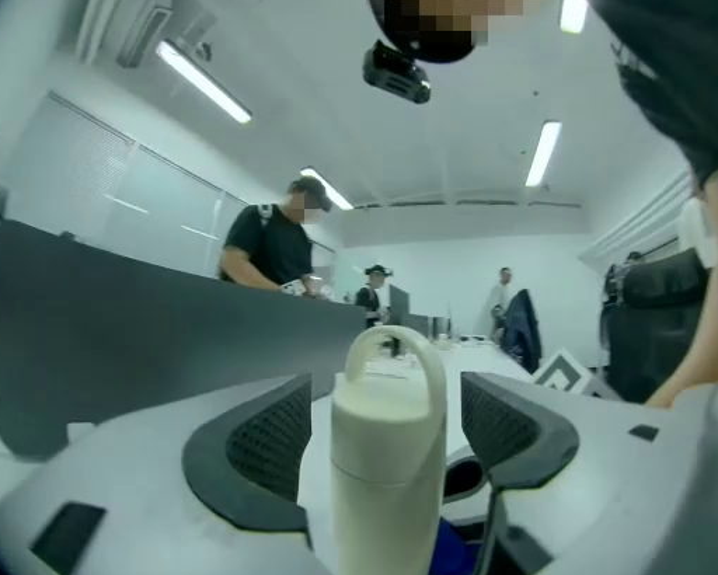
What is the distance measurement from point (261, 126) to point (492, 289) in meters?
4.439

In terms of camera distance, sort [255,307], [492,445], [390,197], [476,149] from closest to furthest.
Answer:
[492,445] < [255,307] < [476,149] < [390,197]

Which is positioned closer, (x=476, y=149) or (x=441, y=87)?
(x=441, y=87)

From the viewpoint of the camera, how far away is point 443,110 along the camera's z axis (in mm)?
1893

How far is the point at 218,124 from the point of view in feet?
6.501

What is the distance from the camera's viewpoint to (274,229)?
39.97 inches

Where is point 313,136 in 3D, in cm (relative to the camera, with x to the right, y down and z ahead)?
(-73.0, -222.0, 271.7)

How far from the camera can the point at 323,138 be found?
107.68 inches

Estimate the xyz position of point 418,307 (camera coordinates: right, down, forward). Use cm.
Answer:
(105.4, 37.0, 364.7)

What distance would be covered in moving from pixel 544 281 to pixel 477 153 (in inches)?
92.96

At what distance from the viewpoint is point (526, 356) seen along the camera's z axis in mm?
1001

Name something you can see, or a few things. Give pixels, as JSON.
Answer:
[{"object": "container", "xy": [384, 480]}]

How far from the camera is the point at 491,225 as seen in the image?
3300 mm

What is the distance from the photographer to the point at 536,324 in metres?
1.029

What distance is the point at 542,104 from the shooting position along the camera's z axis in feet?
4.394

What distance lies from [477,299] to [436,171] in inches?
90.07

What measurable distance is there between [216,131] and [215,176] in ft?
1.939

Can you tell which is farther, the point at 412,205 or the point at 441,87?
the point at 412,205
